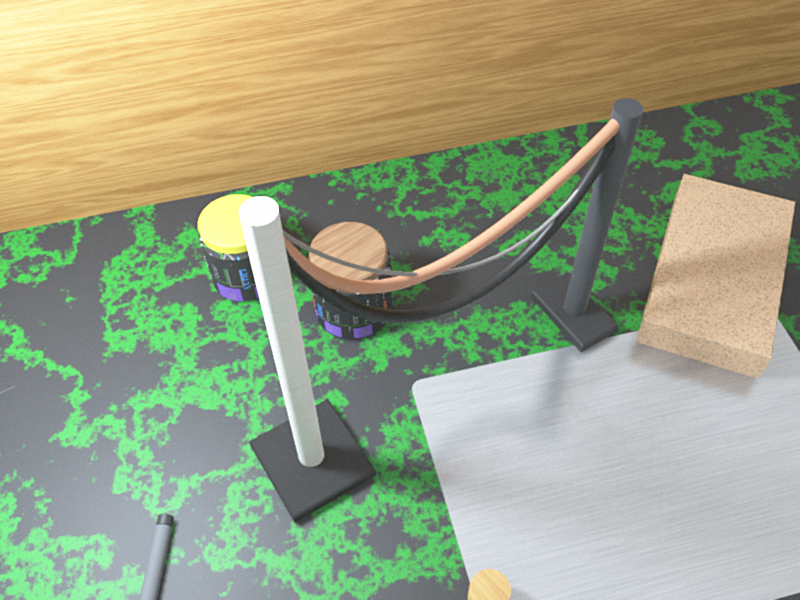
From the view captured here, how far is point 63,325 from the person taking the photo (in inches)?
37.67

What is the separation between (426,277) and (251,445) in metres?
0.277

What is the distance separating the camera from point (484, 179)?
108.9cm

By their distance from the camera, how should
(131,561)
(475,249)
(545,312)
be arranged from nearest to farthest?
(475,249), (131,561), (545,312)

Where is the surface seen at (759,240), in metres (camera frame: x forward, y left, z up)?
(0.965, -0.417, 0.069)

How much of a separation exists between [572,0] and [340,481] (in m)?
0.615

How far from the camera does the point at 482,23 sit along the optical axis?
3.204 feet

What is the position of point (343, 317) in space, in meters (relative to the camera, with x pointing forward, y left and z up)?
(0.901, 0.061, -0.019)

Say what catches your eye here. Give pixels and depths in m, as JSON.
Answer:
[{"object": "jar", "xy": [359, 251], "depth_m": 0.877}]

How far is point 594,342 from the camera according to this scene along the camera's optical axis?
0.925m

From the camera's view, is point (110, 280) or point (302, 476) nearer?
point (302, 476)

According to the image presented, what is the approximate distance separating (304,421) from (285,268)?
214 millimetres

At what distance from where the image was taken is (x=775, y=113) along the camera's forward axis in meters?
1.159

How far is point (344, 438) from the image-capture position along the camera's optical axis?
85.0 cm

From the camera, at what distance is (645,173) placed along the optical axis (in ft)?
3.583

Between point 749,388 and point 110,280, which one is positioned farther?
point 110,280

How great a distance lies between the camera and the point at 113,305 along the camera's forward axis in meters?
0.973

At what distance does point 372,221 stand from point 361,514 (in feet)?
1.263
